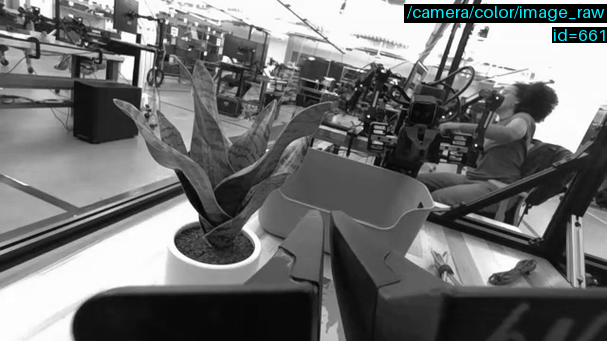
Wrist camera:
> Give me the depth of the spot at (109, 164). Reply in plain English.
The scene depth at the spot at (109, 164) is 8.6 feet.
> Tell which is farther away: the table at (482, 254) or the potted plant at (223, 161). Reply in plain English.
Between the table at (482, 254) and the potted plant at (223, 161), the more distant from the lens is the table.
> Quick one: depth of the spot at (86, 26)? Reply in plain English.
The spot at (86, 26) lies at roughly 11.2 feet from the camera.
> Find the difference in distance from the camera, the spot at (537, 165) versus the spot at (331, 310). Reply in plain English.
Along the optical axis, the spot at (537, 165) lies beyond the spot at (331, 310) by 4.6 feet.
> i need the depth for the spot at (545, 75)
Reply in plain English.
The distance between the lens and the spot at (545, 75) is 13.4 feet.
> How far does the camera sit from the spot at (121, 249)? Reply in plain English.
From the lens, the spot at (121, 249) is about 1.2 feet away.
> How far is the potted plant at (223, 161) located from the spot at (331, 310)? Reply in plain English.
Going straight from the potted plant at (223, 161) to the spot at (331, 310) covers 0.7 feet.
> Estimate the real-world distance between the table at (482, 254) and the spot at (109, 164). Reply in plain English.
The estimated distance from the spot at (109, 164) to the table at (482, 254) is 9.4 feet.
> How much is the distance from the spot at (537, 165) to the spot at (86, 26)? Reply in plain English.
In the real scene, the spot at (537, 165) and the spot at (86, 26) are separated by 14.6 feet, point to point.
